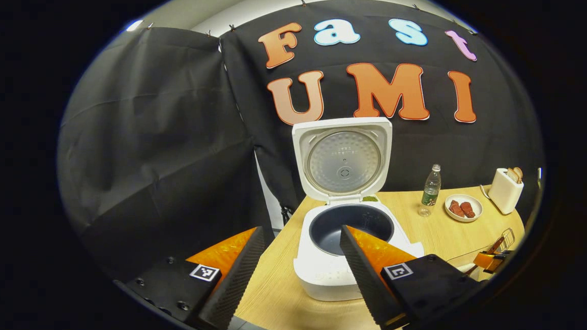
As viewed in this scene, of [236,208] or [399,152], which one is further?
[236,208]

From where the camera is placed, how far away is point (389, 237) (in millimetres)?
281

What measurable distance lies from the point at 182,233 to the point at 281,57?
1.155 m

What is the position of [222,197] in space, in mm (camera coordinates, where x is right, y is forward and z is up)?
(-392, 822, -200)

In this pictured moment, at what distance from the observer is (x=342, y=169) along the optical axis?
42.1 centimetres

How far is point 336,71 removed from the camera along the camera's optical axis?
0.640 metres

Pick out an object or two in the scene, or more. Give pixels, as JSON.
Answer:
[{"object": "rice cooker", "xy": [326, 271]}]

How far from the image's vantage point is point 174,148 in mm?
569

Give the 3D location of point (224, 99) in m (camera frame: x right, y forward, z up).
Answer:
(-0.442, 0.887, 0.465)

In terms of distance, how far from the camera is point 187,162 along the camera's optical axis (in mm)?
629

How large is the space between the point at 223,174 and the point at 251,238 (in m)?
0.795

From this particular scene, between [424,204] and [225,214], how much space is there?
0.971 meters

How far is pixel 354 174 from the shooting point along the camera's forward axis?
421 mm

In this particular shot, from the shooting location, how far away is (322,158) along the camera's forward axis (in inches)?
16.47

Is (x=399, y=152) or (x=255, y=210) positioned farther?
(x=255, y=210)

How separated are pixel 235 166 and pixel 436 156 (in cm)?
110.0

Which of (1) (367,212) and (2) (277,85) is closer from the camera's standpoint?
(1) (367,212)

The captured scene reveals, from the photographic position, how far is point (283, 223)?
53.97 inches
